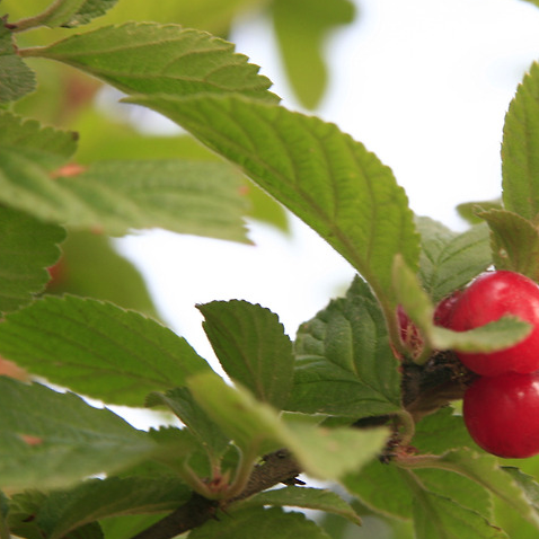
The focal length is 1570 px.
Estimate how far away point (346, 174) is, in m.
0.164
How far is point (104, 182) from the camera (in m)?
0.145
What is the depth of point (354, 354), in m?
0.174
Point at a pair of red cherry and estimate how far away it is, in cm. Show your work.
Pixel: (511, 373)
Edge pixels: (491, 272), (530, 454)
Apparent size = sqrt((530 - 491)**2 + (454 - 272)**2) = 186 px
Actual size ~ 2.0 cm
Distance from the camera = focal length * actual size / apparent size = 1570 * 2.0 / 186 = 16.9 cm
